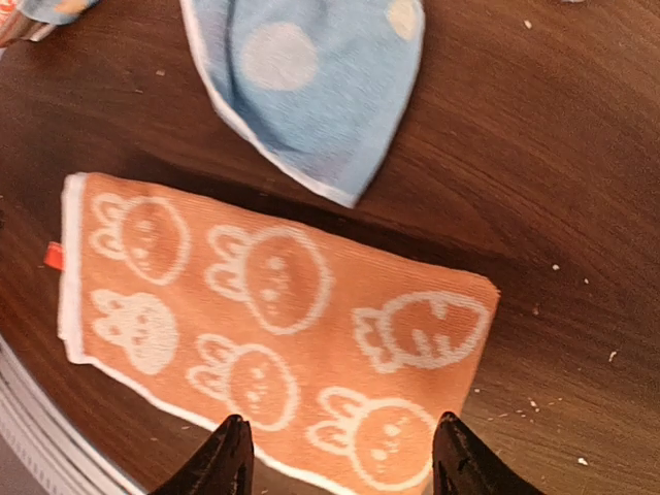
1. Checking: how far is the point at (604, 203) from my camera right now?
15.4 cm
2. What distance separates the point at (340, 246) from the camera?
15.6 cm
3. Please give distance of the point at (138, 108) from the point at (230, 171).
9.9 cm
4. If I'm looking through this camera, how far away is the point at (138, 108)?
21.0 cm
